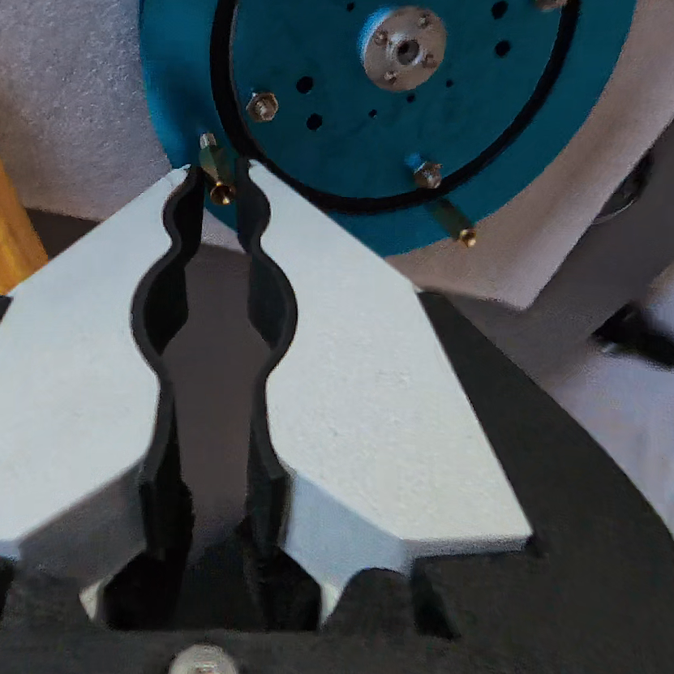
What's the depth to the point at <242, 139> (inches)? Somewhere near 5.9 in.
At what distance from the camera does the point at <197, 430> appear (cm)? Depth: 25.6 cm.
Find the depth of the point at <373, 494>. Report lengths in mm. Depth: 74 mm.
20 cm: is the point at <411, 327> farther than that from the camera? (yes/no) no
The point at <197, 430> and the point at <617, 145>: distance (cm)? They're about 17.9 cm apart.
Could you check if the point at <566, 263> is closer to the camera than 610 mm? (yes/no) yes
